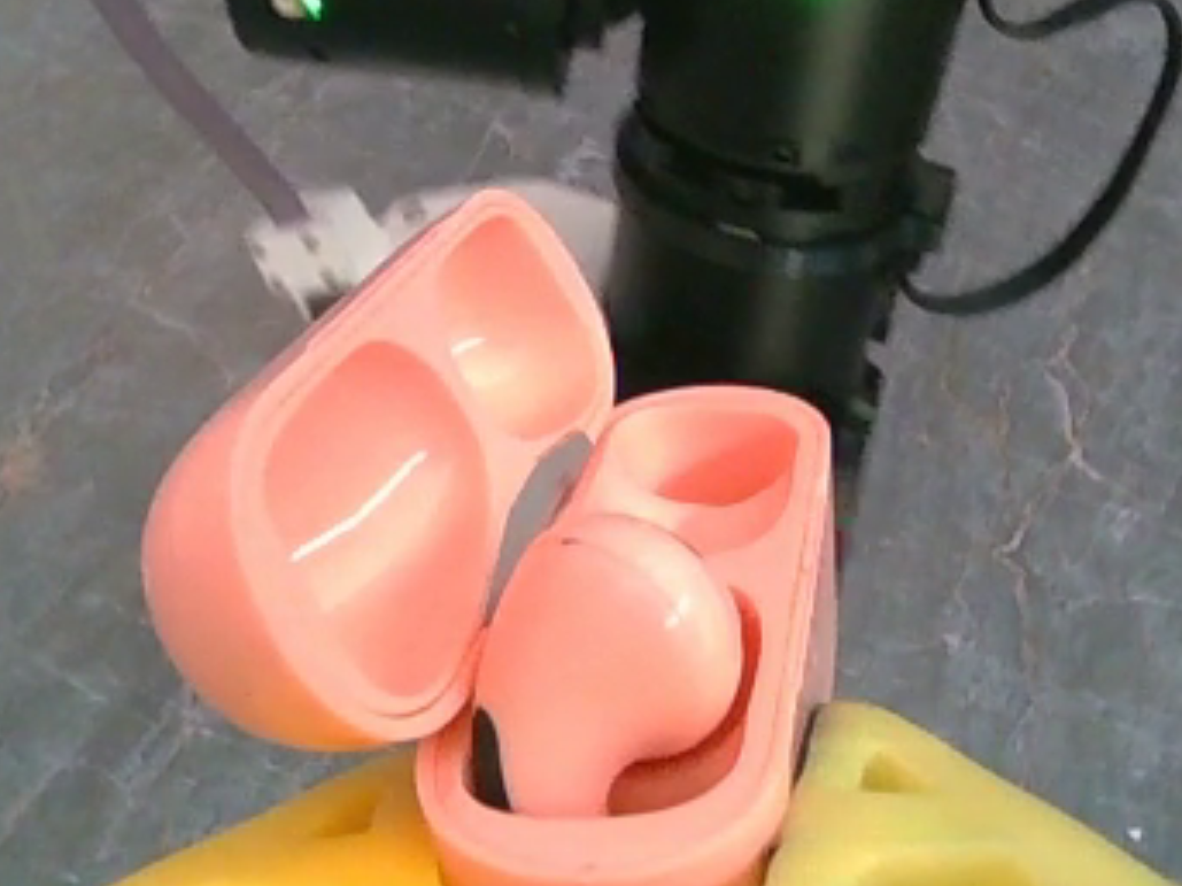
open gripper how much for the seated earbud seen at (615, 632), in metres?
about 0.015m
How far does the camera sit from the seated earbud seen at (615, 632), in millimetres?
about 73mm
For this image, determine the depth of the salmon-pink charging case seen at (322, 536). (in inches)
about 3.1in
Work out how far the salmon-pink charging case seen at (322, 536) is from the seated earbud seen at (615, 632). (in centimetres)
about 1.8cm
